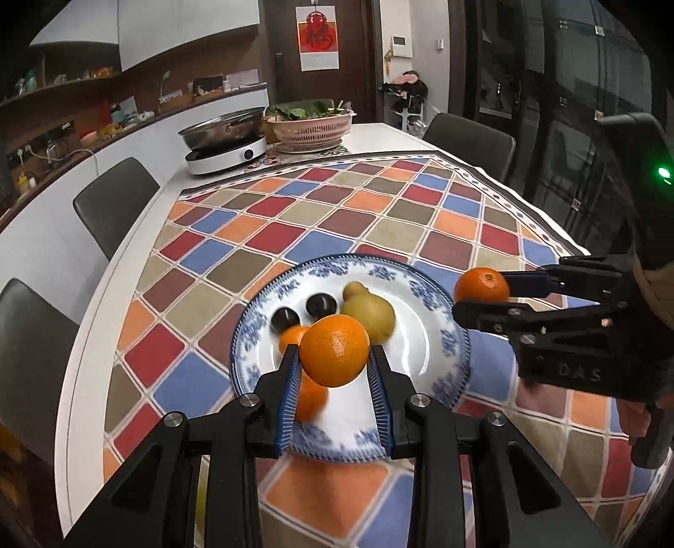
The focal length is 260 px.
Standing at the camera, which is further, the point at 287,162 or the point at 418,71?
the point at 418,71

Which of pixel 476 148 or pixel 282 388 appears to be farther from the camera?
pixel 476 148

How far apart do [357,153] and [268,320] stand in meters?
0.56

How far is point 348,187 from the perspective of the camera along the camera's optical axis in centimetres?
46.1

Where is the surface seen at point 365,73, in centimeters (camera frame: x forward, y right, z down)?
(169.1, 27.4, -185.9)

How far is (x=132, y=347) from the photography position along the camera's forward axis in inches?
9.14

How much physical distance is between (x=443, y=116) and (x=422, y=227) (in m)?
0.65

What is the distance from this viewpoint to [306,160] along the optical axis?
0.60m

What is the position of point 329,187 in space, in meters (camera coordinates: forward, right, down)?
(0.467, -0.009, -0.188)

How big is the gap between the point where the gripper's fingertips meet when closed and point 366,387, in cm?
8.6

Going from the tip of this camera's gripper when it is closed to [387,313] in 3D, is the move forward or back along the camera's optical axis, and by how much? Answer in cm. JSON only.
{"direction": "forward", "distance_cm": 7.3}

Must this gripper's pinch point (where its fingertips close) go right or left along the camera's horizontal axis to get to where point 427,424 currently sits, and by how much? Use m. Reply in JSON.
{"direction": "right", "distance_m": 0.028}

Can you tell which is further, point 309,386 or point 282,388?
point 309,386

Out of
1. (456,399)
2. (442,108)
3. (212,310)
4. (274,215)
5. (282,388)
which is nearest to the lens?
(282,388)

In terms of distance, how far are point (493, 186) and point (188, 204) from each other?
68.3 cm

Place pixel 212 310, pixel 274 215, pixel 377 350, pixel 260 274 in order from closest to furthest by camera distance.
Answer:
pixel 377 350 → pixel 212 310 → pixel 260 274 → pixel 274 215

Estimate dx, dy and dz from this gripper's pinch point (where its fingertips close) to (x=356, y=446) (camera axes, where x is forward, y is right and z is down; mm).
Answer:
(26, 16, 77)

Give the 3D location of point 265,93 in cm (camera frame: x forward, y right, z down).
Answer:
(134.8, -46.5, -130.3)

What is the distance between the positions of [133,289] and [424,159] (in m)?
0.70

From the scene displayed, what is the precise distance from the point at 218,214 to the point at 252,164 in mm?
283

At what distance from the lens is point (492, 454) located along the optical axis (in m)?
0.05

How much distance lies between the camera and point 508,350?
0.21 m

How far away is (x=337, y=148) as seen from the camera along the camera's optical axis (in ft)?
2.19

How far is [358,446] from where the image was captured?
15.6 centimetres

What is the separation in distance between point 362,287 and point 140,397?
25.5 centimetres

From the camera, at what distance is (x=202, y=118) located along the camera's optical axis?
4.304 ft

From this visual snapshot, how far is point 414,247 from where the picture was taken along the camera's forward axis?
324 millimetres
